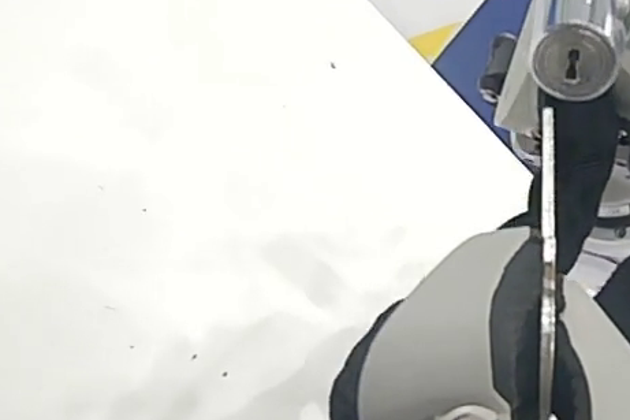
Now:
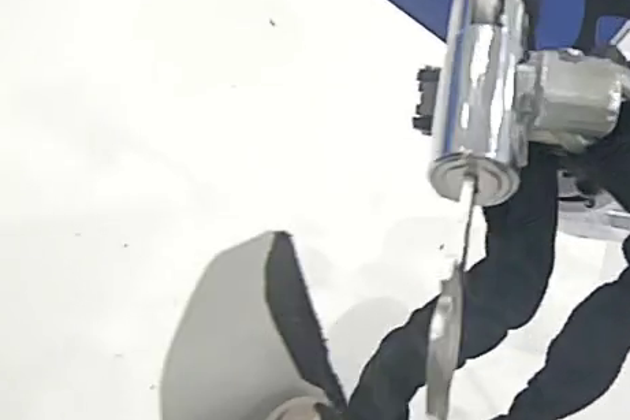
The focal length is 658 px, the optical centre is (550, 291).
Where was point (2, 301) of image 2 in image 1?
[9, 225]
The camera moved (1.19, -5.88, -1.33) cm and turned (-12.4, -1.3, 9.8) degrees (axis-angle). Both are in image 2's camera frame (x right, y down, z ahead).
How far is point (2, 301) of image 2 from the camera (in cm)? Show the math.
Match in image 1: (9, 225)
Lens distortion: too large to triangulate
Depth by eye ≈ 31.8 cm
